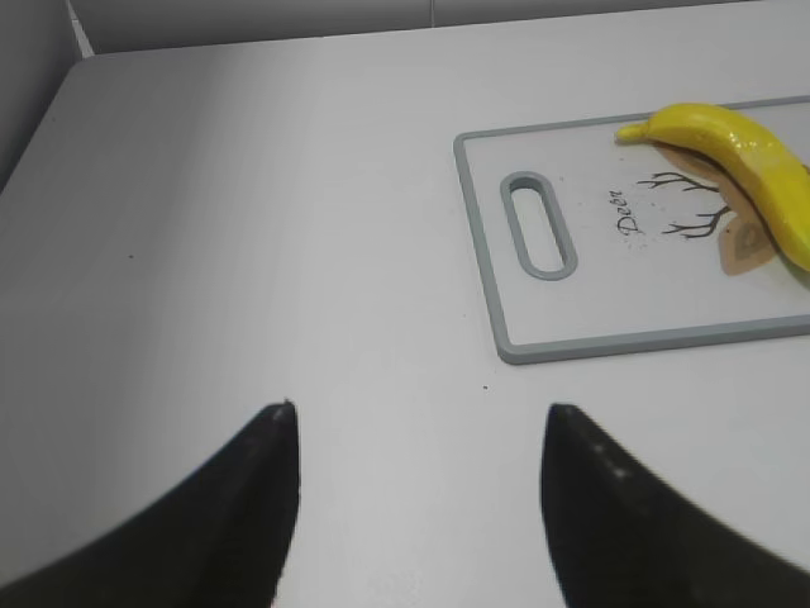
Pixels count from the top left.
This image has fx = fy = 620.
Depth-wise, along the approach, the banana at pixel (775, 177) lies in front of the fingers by 32.6cm.
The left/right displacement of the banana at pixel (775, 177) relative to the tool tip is 24.6cm to the right.
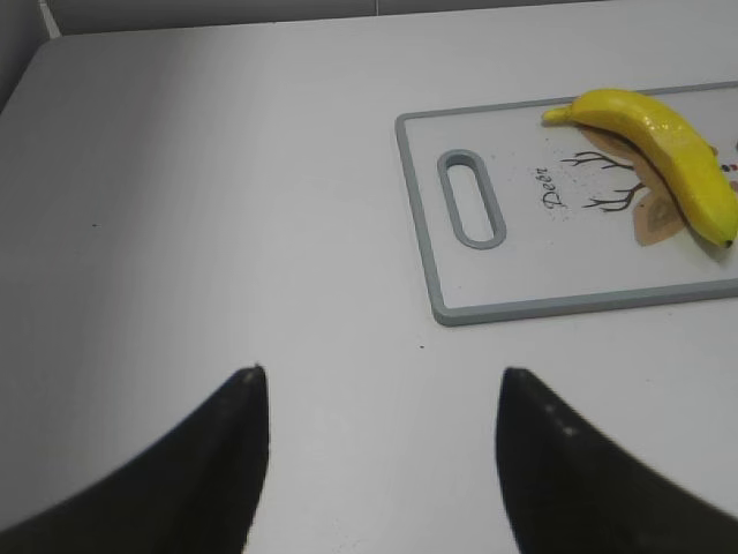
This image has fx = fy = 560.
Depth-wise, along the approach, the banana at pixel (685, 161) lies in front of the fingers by 32.9cm.
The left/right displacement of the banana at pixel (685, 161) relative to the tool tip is 23.2cm to the right.
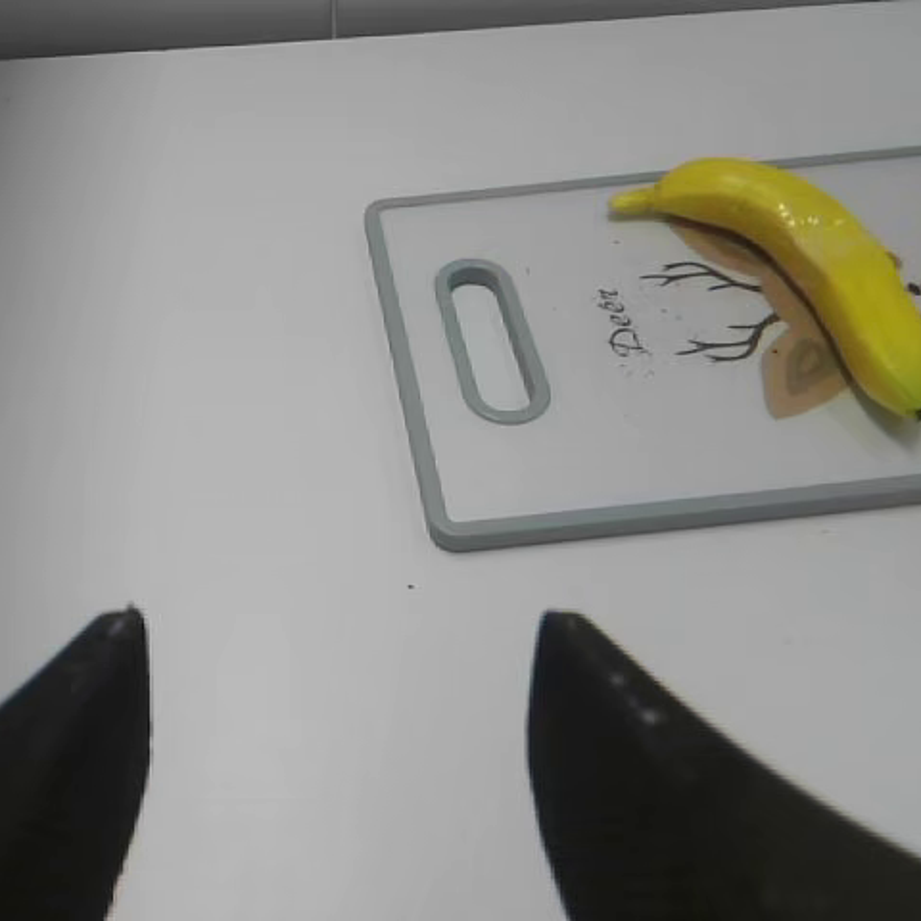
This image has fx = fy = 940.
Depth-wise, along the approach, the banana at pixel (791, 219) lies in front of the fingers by 36.4cm.
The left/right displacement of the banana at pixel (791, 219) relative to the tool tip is 22.1cm to the right.
